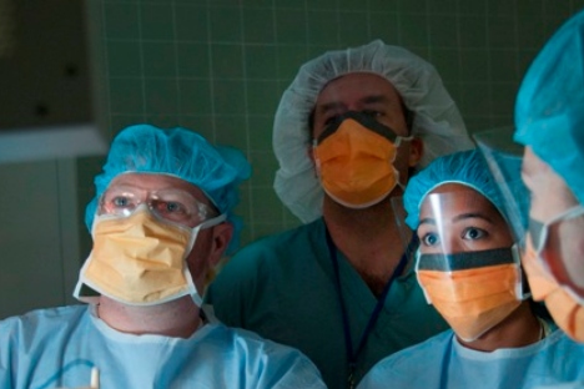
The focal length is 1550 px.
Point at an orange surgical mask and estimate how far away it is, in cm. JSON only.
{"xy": [578, 307], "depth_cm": 153.0}
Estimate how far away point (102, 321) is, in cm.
205.5
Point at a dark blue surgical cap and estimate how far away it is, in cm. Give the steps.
Position in the image: (175, 163)
Edges: (107, 157), (250, 171)
Apparent span = sqrt((250 - 107)**2 + (171 - 157)**2) = 144 px
True span ~ 18.8 cm
Distance = focal length * true span / apparent span = 1550 * 18.8 / 144 = 202.4 cm
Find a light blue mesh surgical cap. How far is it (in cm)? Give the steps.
Position in the image: (337, 65)
Edges: (275, 152), (442, 80)
Apparent span = sqrt((442 - 275)**2 + (152 - 80)**2) = 182 px
True span ~ 28.1 cm
Distance = focal length * true span / apparent span = 1550 * 28.1 / 182 = 239.3 cm
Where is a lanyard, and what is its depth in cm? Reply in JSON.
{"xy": [372, 317], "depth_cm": 225.8}
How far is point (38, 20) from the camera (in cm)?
120.2
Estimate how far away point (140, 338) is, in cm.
202.4
